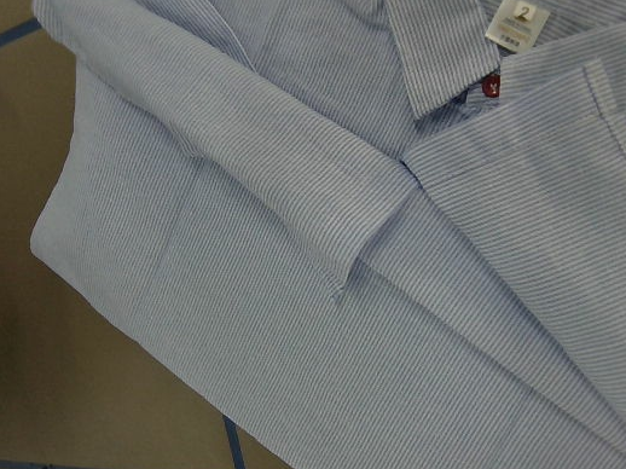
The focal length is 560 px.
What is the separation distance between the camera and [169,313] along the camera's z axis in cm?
41.2

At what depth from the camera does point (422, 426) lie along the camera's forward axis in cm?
33.1

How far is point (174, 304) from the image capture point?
40.9cm

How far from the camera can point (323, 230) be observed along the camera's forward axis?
310 millimetres

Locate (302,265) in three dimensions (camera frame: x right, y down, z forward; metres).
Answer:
(-0.007, 0.020, 0.356)

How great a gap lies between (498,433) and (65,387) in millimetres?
382

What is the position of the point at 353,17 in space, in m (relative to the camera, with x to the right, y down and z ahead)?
(0.024, -0.129, 0.334)

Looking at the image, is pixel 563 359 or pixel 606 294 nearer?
pixel 606 294

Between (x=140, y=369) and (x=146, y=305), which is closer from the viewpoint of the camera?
(x=146, y=305)

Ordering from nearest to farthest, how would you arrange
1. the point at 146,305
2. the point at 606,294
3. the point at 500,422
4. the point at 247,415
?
the point at 606,294 < the point at 500,422 < the point at 247,415 < the point at 146,305

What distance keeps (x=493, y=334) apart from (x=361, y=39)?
0.610 feet

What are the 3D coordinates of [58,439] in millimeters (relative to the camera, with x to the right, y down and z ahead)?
(-237, 191, 522)

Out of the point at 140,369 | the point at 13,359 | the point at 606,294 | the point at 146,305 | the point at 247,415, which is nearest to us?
the point at 606,294

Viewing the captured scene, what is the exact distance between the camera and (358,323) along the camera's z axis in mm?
342

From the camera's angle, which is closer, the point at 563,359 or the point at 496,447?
the point at 563,359

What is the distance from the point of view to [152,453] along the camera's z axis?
0.467m

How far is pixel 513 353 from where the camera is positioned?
0.295 metres

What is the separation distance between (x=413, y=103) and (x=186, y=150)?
157 millimetres

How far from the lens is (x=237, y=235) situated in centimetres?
37.7

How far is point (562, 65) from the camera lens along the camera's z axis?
0.284m

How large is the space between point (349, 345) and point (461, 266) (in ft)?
0.290

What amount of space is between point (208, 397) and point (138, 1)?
279mm

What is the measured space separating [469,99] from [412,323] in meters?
0.131
